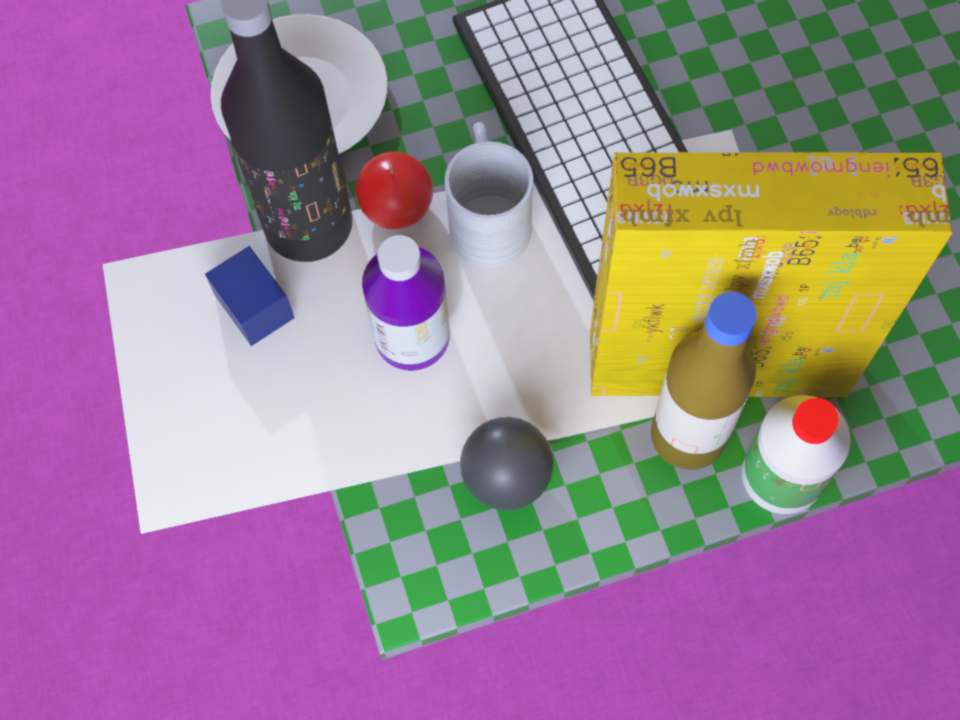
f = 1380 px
How far does the camera sit from point 252,267? Use a full sentence.
Point 252,267 appears at a camera distance of 110.1cm.
How far does the camera sit from the keyboard @ 567,105? Use a full sentence.
The keyboard @ 567,105 appears at a camera distance of 118.4cm.
How far does the camera sit from the bottle @ 706,386? Use a full sentence.
The bottle @ 706,386 appears at a camera distance of 93.3cm.
How far does the camera sit from point 499,223? Use a full sentence.
Point 499,223 appears at a camera distance of 107.6cm.
How far does the camera sit from the mug @ 489,192? Use a full sentence.
The mug @ 489,192 appears at a camera distance of 116.2cm.
How far does the camera sit from point 136,29? Use a full sentence.
Point 136,29 appears at a camera distance of 235.8cm.
